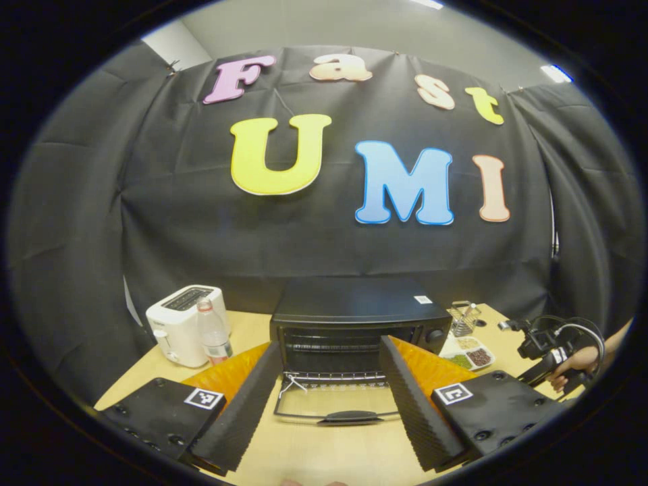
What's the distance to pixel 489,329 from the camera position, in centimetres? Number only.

51.0

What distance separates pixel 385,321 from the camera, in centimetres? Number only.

35.7

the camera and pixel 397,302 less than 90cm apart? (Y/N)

Y

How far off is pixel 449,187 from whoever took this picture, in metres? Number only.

0.661

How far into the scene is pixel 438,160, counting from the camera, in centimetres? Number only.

65.2

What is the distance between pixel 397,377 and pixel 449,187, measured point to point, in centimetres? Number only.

76.7

